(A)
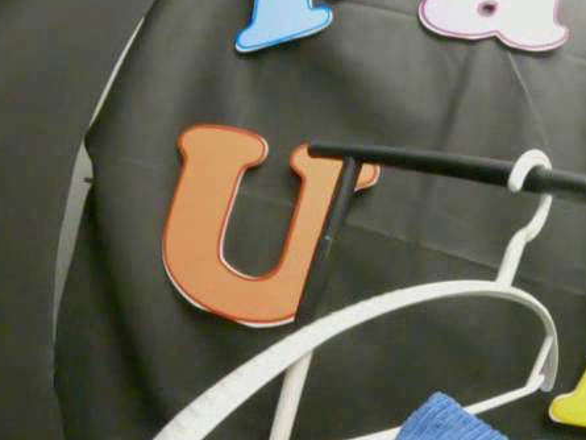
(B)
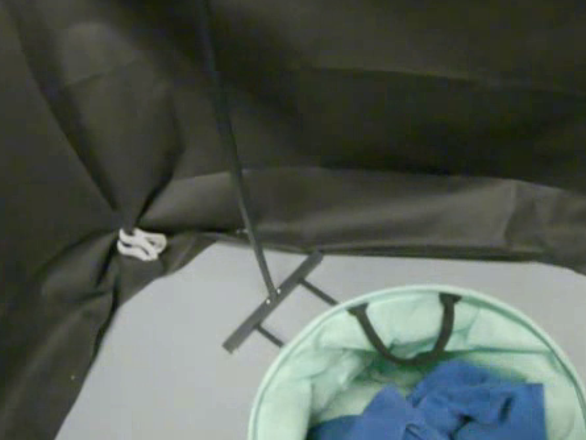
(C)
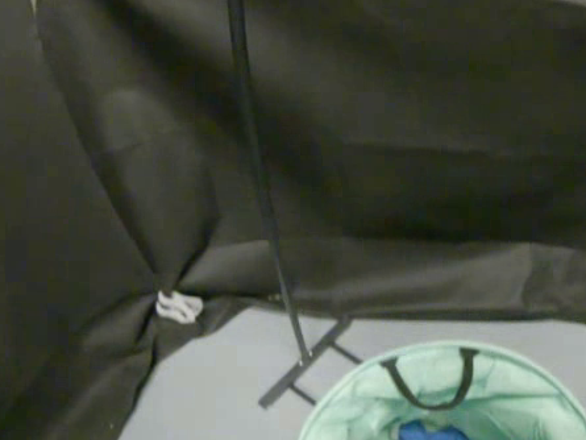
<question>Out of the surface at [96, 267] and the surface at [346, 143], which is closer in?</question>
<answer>the surface at [346, 143]</answer>
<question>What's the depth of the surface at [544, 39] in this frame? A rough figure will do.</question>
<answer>around 472mm</answer>
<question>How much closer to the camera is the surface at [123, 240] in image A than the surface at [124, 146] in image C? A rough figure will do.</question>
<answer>180mm</answer>
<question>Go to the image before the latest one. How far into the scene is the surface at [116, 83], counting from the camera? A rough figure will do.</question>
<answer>around 696mm</answer>
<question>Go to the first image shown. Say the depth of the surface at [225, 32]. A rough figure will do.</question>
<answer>around 621mm</answer>
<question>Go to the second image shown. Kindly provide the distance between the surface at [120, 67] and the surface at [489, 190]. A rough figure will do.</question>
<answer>around 721mm</answer>
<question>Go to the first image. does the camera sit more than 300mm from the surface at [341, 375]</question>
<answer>yes</answer>
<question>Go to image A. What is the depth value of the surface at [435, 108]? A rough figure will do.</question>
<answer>around 520mm</answer>
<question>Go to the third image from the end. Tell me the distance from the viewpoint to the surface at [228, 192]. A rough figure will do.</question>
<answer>around 581mm</answer>
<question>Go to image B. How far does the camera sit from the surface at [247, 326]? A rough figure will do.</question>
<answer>around 852mm</answer>
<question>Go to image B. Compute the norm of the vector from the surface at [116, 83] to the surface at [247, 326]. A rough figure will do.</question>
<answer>around 604mm</answer>
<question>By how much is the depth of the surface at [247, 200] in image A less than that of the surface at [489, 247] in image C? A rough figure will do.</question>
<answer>176mm</answer>
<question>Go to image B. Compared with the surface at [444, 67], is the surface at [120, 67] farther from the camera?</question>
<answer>yes</answer>
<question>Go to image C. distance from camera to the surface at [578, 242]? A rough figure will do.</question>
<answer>around 699mm</answer>
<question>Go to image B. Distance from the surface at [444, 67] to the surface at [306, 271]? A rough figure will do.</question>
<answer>around 552mm</answer>
